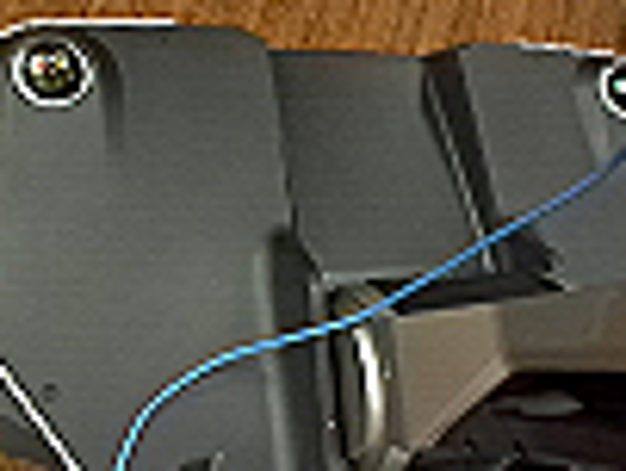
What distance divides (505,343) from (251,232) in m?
0.21

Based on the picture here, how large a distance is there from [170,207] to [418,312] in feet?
0.63

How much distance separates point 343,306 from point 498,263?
0.18 m

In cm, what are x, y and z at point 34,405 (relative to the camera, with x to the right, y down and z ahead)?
(-17.6, 10.8, 34.9)

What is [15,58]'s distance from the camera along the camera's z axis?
40.2cm

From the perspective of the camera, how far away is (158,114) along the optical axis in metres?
0.43

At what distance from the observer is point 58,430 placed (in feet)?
1.14

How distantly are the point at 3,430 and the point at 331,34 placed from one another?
677 millimetres

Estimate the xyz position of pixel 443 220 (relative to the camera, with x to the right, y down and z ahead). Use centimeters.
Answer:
(11.8, -1.4, 51.6)

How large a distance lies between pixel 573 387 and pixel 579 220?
0.974 ft

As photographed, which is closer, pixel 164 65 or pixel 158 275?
pixel 158 275

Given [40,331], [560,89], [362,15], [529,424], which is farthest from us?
[362,15]

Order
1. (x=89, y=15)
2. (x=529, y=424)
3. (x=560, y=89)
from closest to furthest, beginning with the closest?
(x=529, y=424), (x=560, y=89), (x=89, y=15)

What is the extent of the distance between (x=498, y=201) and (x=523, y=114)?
0.326 ft

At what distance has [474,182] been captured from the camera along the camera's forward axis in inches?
20.76

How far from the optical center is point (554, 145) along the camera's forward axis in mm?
550

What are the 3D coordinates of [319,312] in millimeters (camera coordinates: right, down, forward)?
(4, 56, 404)

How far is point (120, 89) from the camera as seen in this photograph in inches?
16.68

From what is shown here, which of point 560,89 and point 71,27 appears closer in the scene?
point 71,27

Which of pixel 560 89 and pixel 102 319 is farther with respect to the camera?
pixel 560 89

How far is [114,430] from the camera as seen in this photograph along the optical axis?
35.4 cm

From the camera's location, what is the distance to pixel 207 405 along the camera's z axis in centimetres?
36.9

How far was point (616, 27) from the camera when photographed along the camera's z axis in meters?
1.03
